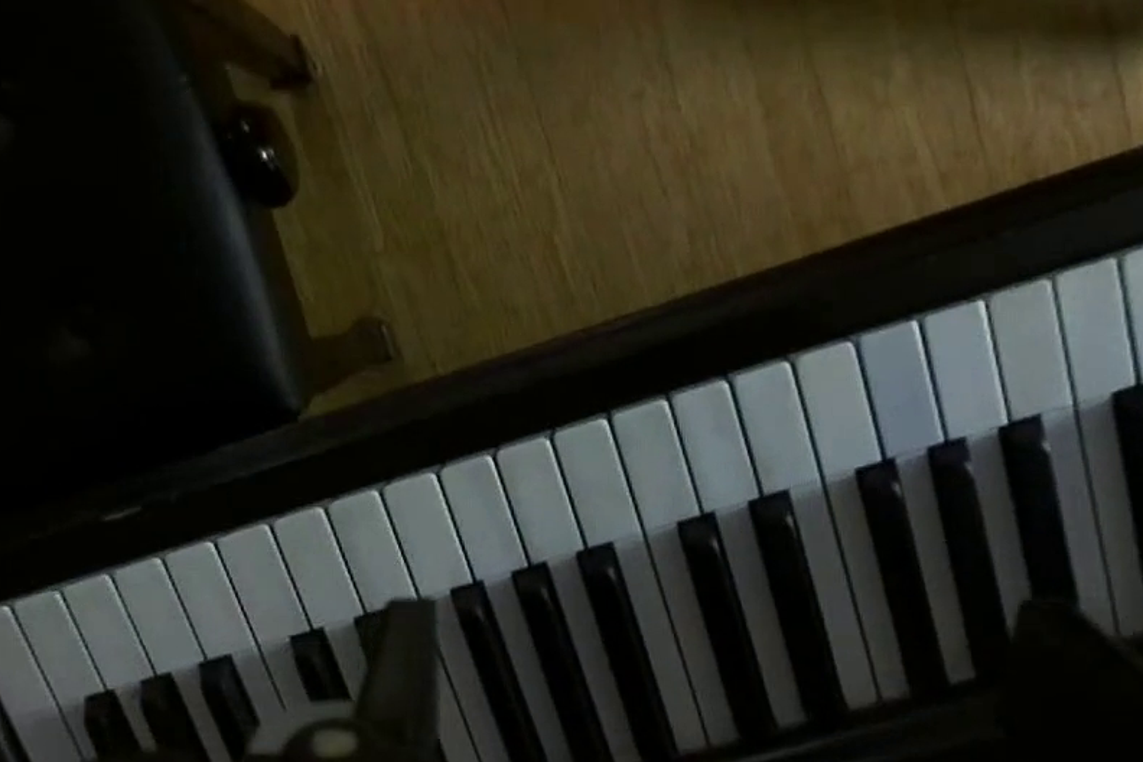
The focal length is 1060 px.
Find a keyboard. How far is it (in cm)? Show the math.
Pixel: (1070, 399)
Edges: (682, 301), (822, 731)
Apparent size = √((822 − 682)² + (731 − 301)²) = 452 px
True size ≈ 18.2 cm
Distance = focal length × true size ÷ apparent size = 1060 × 18.2 ÷ 452 = 42.7 cm
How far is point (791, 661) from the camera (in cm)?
42.2
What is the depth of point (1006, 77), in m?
1.043
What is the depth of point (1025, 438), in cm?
39.2
